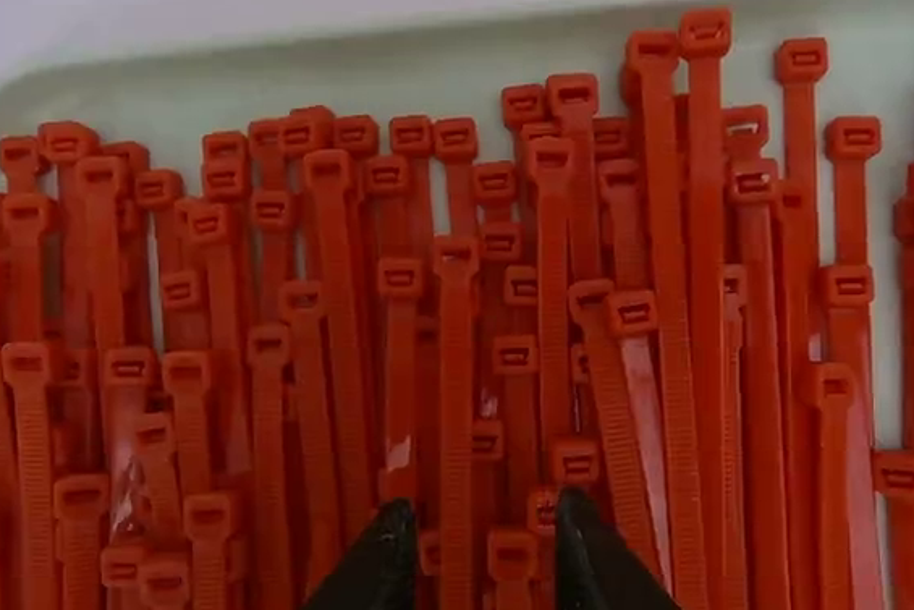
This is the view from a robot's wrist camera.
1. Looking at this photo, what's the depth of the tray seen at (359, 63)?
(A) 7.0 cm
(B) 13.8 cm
B
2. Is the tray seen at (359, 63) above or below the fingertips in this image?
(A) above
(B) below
A
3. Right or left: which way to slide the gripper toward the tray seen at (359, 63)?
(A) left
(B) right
A
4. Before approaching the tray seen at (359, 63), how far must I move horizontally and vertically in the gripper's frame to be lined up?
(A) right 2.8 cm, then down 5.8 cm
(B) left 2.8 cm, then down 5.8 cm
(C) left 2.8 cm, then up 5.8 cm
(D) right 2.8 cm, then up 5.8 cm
C
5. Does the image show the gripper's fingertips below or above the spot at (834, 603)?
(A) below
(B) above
B
